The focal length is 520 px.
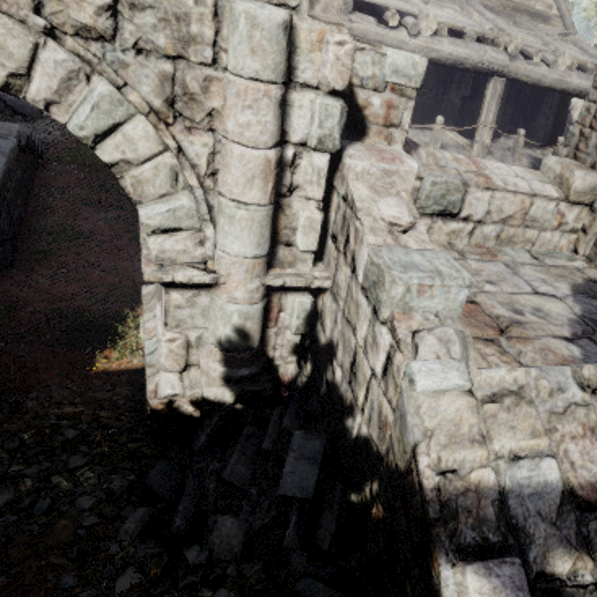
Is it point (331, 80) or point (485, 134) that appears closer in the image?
point (331, 80)

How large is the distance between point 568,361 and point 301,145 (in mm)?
3339

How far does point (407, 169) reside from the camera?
5434 millimetres

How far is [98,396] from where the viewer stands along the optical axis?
6679mm

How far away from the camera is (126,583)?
440 centimetres

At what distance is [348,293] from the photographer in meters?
5.18

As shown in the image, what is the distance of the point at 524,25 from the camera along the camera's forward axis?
46.7ft

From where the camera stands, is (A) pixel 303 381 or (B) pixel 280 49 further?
(A) pixel 303 381

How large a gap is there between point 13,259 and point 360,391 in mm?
7172

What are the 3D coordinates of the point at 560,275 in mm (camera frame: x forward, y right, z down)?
(6930, 3675, -322)

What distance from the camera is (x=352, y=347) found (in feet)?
16.5

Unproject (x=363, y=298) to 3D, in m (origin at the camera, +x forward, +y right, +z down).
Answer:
(4.80, 0.62, 0.02)

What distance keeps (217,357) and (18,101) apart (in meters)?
15.9

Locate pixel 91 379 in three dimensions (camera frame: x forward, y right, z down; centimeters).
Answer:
(695, -253, 108)

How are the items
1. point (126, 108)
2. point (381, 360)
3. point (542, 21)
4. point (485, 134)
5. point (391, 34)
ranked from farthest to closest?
point (542, 21) → point (485, 134) → point (391, 34) → point (126, 108) → point (381, 360)

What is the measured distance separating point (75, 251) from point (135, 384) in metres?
4.10

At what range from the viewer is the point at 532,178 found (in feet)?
24.9

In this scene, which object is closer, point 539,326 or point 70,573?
point 70,573

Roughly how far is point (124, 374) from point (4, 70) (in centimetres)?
373

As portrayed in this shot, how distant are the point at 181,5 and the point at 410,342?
308 cm

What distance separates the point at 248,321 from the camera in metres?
5.63

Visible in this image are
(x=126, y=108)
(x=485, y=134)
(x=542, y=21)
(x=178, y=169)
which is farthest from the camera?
(x=542, y=21)

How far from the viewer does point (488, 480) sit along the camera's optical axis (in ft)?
7.39
